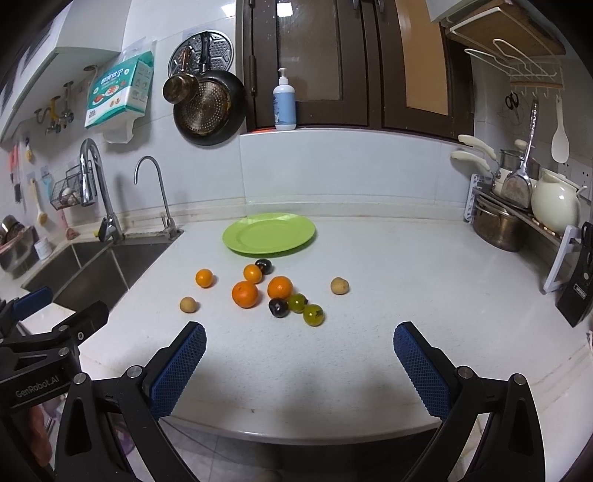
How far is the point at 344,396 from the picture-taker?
210 mm

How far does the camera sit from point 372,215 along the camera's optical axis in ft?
2.11

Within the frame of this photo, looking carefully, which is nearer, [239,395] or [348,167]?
[239,395]

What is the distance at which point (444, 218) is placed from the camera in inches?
24.67

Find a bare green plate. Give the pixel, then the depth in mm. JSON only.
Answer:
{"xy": [269, 234], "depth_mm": 555}

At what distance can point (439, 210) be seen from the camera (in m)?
0.62

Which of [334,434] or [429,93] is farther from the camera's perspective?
[429,93]

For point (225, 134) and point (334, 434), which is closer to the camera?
point (334, 434)

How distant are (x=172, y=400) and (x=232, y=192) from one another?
0.64m

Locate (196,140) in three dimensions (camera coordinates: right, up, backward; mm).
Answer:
(-290, 320, -540)

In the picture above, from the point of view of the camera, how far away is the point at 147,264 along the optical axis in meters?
0.48

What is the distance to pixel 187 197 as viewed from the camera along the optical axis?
2.143 ft

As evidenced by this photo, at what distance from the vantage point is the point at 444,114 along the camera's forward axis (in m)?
0.53

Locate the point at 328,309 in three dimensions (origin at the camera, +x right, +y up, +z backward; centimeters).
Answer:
(4.3, -8.2, -33.3)

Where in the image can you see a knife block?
(578, 286)

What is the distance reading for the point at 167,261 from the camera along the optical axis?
1.547ft

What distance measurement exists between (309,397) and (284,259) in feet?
0.95

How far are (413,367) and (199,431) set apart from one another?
255 millimetres

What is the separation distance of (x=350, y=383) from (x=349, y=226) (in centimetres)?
43.2

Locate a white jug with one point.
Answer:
(554, 208)
